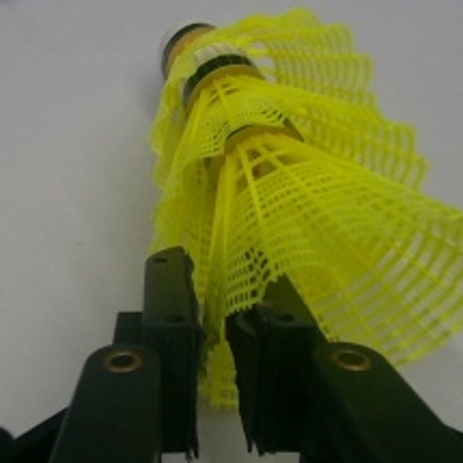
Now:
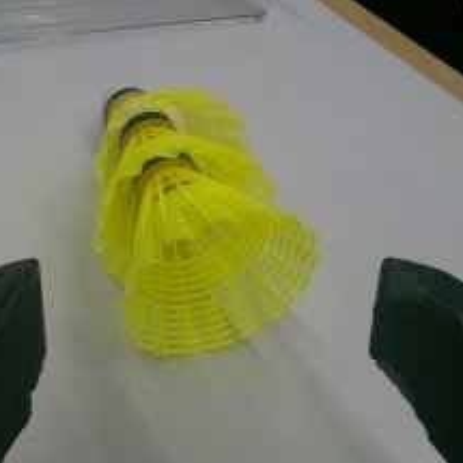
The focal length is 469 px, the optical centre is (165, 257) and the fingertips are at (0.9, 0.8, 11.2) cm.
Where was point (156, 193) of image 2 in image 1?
[241, 174]
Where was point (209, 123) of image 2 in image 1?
[313, 67]
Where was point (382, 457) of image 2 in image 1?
out of view
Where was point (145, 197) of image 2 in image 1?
[223, 177]
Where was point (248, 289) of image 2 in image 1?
[374, 313]
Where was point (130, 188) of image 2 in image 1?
[200, 164]
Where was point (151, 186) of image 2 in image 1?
[233, 162]
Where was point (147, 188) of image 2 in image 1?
[227, 165]
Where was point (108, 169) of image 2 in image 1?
[170, 139]
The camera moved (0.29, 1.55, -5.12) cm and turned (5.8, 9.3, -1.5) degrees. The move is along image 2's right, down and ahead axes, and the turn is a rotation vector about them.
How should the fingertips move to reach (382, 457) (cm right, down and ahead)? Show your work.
Match in image 1: out of view, so can't triangulate
Depth ≈ 15.5 cm
Right of the camera = (x − centre x) × depth ÷ focal length = (382 − 165) × 15.5 ÷ 469 = 7.2 cm
Down from the camera = (y − centre y) × depth ÷ focal length = (457 − 257) × 15.5 ÷ 469 = 6.6 cm
Offset = (right, down, depth) − fingertips = (7.2, 6.6, 15.5) − (0.9, 0.8, 11.2) = (6.3, 5.8, 4.3) cm
Between the fingers? no
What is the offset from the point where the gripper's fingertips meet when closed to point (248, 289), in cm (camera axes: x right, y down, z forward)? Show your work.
Match in image 1: (374, 313)
Lens distortion: small
Corrected for the turn = (374, 313) rotated by (-5.8, -9.3, 1.5) degrees = (289, 362)
Shift in y = 362 − 289 = 73 px
Pixels from centre = 362 − 257 = 105 px
Depth = (focal length × move down − pixels from centre × move ahead) ÷ shift = (469 × 1.55 − 105 × (-5.12)) ÷ 73 = (726.95 − (-537.6)) ÷ 73 = 1264.55 ÷ 73 = 17.3 cm
Right of the camera = (x − centre x) × depth ÷ focal length = (248 − 165) × 17.3 ÷ 469 = 3.1 cm
Down from the camera = (y − centre y) × depth ÷ focal length = (289 − 257) × 17.3 ÷ 469 = 1.2 cm
Offset = (right, down, depth) − fingertips = (3.1, 1.2, 17.3) − (0.9, 0.8, 11.2) = (2.2, 0.4, 6.1) cm
Between the fingers? no
